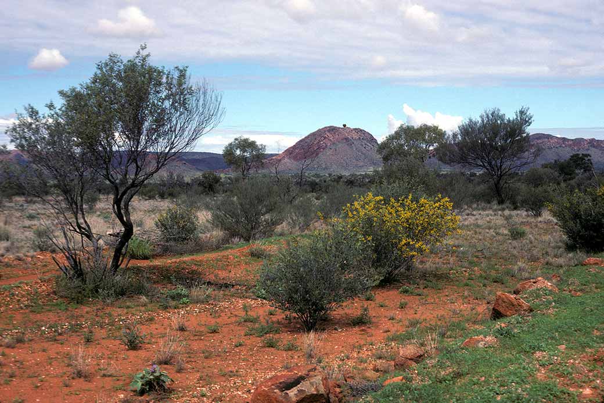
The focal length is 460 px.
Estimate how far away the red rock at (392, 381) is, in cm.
575.8
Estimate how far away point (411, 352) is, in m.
6.578
